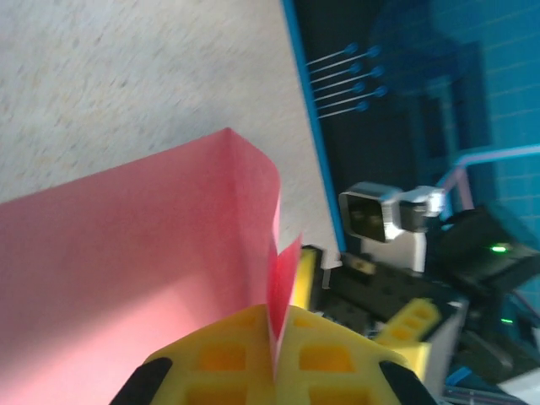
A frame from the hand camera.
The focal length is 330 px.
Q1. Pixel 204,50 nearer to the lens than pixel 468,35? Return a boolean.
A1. True

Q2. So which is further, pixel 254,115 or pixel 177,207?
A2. Pixel 254,115

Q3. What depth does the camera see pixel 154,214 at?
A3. Roughly 286 mm

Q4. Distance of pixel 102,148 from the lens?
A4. Roughly 275 mm

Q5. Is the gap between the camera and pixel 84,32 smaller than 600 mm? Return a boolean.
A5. True

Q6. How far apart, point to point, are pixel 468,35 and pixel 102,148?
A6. Roughly 591 mm

